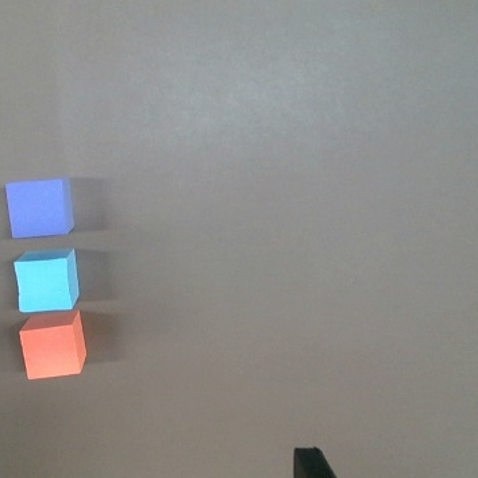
To drag a selection box from the center of the orange block at (53, 336) to the center of the blue block at (41, 204) in top-origin pixel coordinates, would the y displacement be negative or positive?
Answer:
negative
Suppose a robot drags the orange block at (53, 336) a little to the left. Relative to the image, is that away from the centre or toward the centre?
Answer:
away from the centre
For the blue block at (41, 204) to come late in a sideways sweep across the picture, which side should the sweep start on, left or right?
Answer:
right
